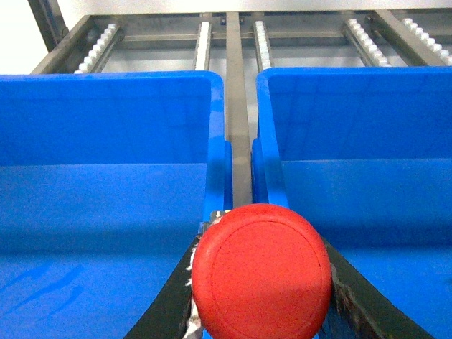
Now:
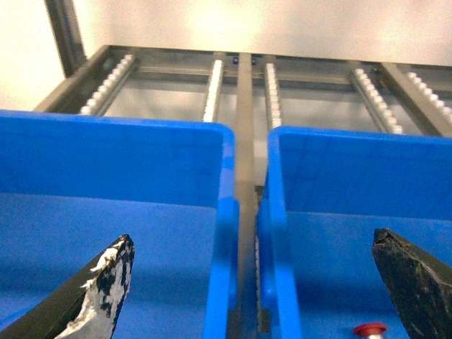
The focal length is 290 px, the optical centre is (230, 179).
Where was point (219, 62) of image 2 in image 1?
[207, 23]
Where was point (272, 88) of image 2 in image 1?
[263, 46]
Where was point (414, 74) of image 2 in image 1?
[410, 19]
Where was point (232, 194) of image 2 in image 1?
[222, 133]
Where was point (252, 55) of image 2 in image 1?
[239, 14]
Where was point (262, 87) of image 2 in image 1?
[252, 47]
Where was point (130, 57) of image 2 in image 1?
[113, 26]
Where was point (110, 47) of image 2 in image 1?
[91, 17]
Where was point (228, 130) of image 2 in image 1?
[215, 76]
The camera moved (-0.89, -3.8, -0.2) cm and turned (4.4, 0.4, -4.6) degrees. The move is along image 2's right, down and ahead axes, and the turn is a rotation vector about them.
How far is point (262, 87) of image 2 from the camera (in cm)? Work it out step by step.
Match in image 1: (252, 47)
Lens distortion: small
Without the rotation = (252, 47) rotated by (-4.4, -0.4, 4.6) degrees = (259, 75)
Disparity in y = 75 - 87 = -12 px
Pixels from centre = 75 - 179 = -104 px
Depth = (focal length × move down - pixels from centre × move ahead) / disparity = (290 × (-3.8) - (-104) × (-0.2)) / (-12) = (-1102 - 20.8) / (-12) = -1122.8 / (-12) = 93.6 cm
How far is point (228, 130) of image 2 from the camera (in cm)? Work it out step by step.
Match in image 1: (215, 76)
Lens distortion: small
Without the rotation = (215, 76) rotated by (-4.4, -0.4, 4.6) degrees = (221, 99)
Disparity in y = 99 - 130 = -31 px
Pixels from centre = 99 - 179 = -80 px
Depth = (focal length × move down - pixels from centre × move ahead) / disparity = (290 × (-3.8) - (-80) × (-0.2)) / (-31) = (-1102 - 16) / (-31) = -1118 / (-31) = 36.1 cm
